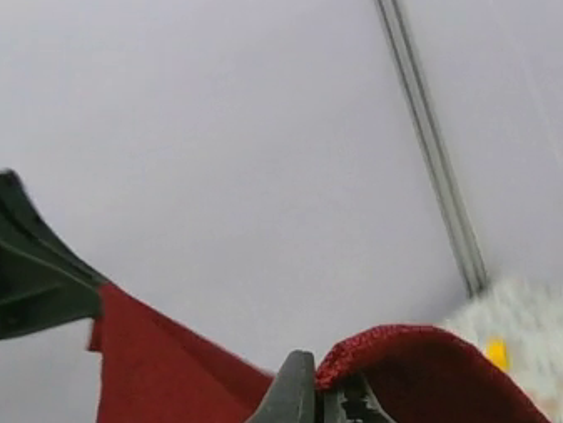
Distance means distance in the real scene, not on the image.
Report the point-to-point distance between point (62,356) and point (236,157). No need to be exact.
~35cm
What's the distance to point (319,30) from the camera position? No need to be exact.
~107cm
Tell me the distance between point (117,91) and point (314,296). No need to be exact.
~41cm
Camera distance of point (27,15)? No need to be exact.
~87cm
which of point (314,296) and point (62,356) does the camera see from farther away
point (314,296)
